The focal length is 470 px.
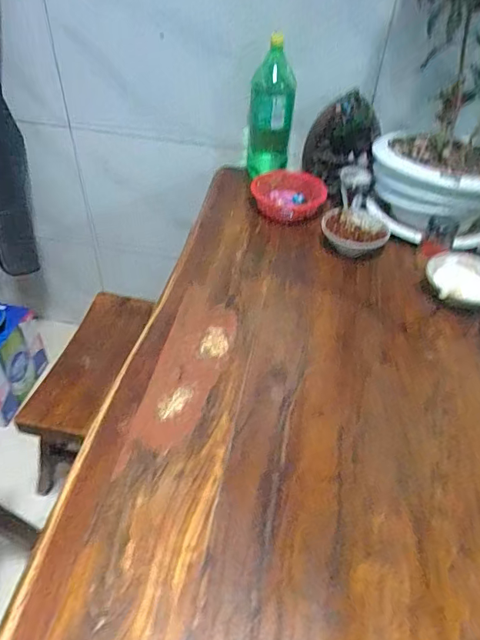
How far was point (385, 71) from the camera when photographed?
959 mm

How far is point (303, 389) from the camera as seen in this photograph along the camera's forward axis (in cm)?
71.6

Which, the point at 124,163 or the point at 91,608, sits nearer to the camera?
the point at 91,608

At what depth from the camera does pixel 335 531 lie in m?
0.564

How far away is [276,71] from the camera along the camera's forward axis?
0.960 m

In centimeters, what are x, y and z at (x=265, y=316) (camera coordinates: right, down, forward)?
(4.6, -0.6, 83.6)

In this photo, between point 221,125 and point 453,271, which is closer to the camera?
point 453,271

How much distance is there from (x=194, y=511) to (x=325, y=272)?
531 mm

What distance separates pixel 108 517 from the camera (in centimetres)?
57.1

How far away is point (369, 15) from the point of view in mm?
926

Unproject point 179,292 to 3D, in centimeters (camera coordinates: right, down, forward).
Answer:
(-11.2, -5.1, 86.6)

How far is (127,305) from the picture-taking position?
124.3cm

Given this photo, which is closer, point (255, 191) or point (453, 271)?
point (453, 271)

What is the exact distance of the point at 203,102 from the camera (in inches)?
52.99

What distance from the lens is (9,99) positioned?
1282 mm

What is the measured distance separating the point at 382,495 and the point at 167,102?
1.191 m

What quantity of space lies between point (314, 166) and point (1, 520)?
1063 millimetres

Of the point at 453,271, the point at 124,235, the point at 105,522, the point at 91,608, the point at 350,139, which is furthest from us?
the point at 124,235

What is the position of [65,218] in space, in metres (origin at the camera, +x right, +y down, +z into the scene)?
(-0.612, -0.355, 1.639)

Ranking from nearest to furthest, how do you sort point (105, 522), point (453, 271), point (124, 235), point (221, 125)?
point (105, 522) → point (453, 271) → point (221, 125) → point (124, 235)

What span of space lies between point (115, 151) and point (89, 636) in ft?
4.291

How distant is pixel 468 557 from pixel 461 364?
0.320m

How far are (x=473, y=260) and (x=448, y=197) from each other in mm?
148
